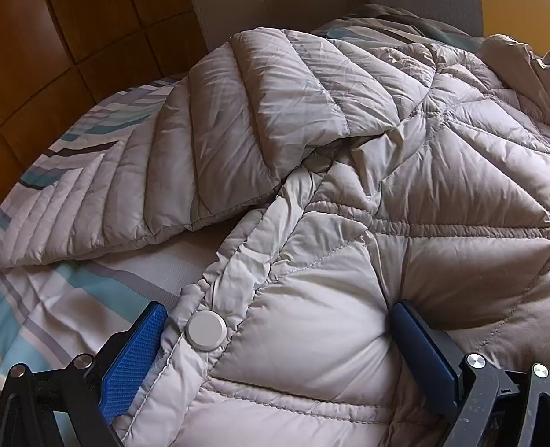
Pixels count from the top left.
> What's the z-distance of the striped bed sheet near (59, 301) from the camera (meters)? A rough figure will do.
0.15 metres.
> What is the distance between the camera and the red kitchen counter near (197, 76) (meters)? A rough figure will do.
Not in frame.
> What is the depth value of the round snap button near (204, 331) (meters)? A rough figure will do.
0.09 metres.
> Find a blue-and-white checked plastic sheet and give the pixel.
Not in the image.
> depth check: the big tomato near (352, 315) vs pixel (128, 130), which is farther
Big tomato not visible.
